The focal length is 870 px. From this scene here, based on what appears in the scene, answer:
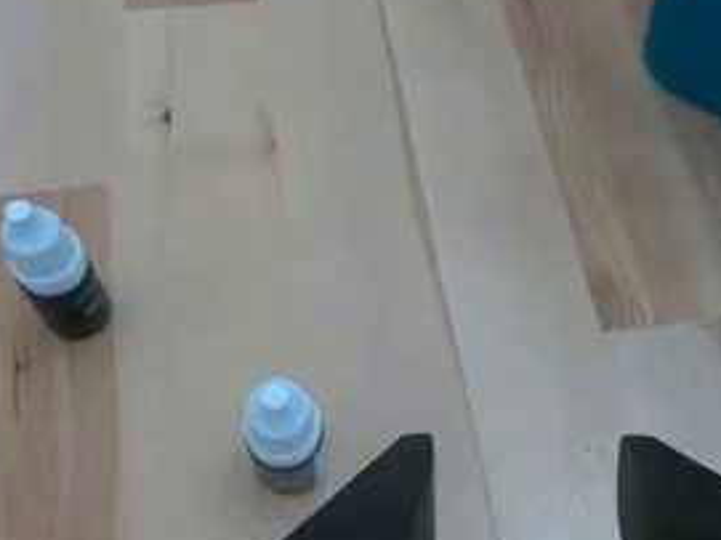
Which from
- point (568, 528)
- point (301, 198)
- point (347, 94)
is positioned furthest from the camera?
point (347, 94)

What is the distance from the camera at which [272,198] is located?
274 millimetres

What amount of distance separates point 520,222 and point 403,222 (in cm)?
3.7

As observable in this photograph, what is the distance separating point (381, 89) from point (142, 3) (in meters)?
0.091

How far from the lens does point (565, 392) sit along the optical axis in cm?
24.0

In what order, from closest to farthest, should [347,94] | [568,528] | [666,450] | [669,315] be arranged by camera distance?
1. [666,450]
2. [568,528]
3. [669,315]
4. [347,94]

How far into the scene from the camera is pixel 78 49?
1.002ft

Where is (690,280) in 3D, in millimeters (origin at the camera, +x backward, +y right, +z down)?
(-259, 102, 3)

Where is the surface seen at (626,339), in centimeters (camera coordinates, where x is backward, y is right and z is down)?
(-24.8, 7.9, 2.0)

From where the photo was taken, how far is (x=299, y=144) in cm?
28.5

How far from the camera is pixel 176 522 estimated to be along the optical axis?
222mm

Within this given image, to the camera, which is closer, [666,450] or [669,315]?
[666,450]

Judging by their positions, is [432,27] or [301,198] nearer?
[301,198]

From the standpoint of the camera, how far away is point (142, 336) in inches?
9.81

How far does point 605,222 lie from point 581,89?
55 millimetres

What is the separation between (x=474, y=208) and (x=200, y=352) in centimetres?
9.4

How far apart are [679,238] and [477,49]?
3.88 inches

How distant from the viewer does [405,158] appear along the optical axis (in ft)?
0.927

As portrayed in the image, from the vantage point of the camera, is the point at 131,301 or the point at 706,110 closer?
the point at 131,301

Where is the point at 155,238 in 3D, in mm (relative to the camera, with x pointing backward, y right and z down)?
(-266, -60, -9)

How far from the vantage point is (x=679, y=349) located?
0.810ft

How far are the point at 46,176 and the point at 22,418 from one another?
0.262 feet

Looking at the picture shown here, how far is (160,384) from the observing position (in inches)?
9.52
